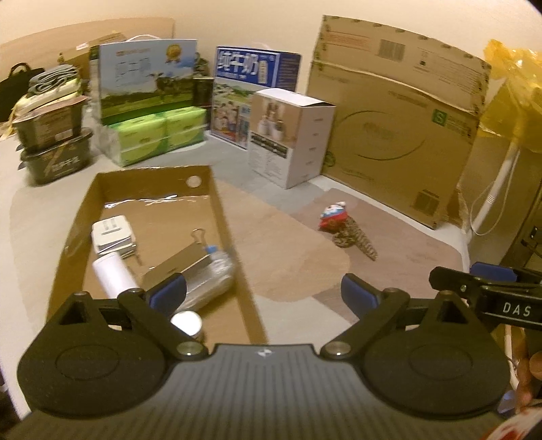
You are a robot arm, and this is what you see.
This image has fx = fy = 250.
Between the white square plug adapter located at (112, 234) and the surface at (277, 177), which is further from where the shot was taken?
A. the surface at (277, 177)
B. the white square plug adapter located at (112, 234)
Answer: A.
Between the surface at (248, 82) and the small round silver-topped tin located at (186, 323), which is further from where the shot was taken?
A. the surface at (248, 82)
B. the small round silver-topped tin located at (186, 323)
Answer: A.
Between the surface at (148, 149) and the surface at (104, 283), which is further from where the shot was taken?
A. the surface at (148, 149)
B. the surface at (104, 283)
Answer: A.
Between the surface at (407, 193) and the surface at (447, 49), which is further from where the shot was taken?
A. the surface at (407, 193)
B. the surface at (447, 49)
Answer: A.
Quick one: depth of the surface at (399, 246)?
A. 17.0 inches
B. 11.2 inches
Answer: A.
